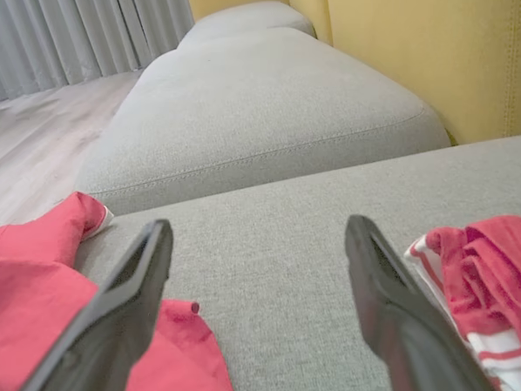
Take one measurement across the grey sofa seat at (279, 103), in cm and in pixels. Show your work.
Actual size ≈ 48.8 cm
Endpoints: (99, 141), (390, 80)
Size in the image = √((390 − 99)² + (141 − 80)²) = 297 px
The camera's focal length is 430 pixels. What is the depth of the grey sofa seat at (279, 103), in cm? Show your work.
Depth = focal length × actual size ÷ size in the image = 430 × 48.8 ÷ 297 = 70.7 cm
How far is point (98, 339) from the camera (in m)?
0.073
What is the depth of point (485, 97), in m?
0.537
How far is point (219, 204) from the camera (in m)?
0.387
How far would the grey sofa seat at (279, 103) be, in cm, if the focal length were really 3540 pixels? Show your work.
Depth = focal length × actual size ÷ size in the image = 3540 × 48.8 ÷ 297 = 581.7 cm
